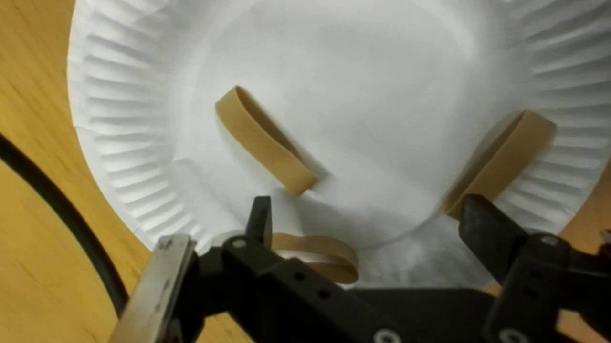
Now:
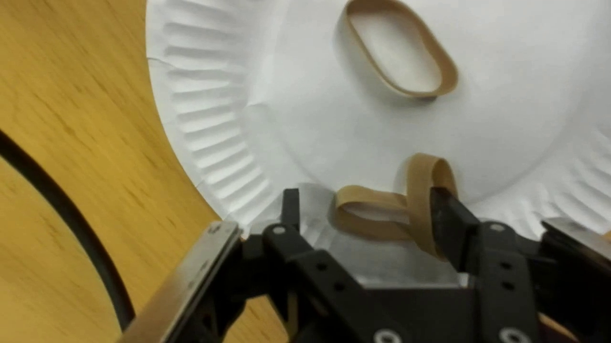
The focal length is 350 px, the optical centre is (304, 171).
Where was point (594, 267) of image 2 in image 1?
on the gripper
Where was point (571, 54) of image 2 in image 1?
[443, 119]
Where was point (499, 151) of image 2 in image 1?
[383, 196]
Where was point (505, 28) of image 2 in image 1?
[385, 88]
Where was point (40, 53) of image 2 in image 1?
out of view
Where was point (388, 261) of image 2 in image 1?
hidden
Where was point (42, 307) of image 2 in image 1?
out of view
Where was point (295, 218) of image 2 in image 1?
on the gripper
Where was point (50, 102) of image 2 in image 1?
out of view
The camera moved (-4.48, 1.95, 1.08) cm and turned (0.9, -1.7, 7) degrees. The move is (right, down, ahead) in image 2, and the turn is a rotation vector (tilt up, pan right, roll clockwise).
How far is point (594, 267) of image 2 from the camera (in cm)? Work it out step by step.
Match in image 1: it moves with the camera, so can't triangulate
Depth ≈ 9.8 cm
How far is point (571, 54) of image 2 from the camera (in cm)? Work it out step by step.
Match in image 1: (443, 119)
Lens distortion: small
Without the rotation = (443, 119) rotated by (-0.9, 1.7, -7) degrees = (448, 107)
Parallax in x = 448 - 571 = -123 px
Pixels from centre = 448 - 304 = 144 px
Depth = (focal length × move right - pixels from centre × move ahead) / parallax = (350 × (-4.48) - 144 × 1.08) / (-123) = (-1568 - 155.52) / (-123) = -1723.52 / (-123) = 14.0 cm
